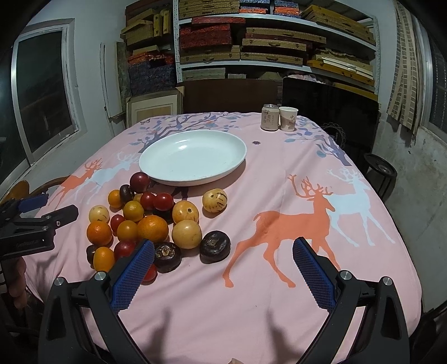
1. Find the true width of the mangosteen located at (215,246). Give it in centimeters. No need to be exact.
4 centimetres.
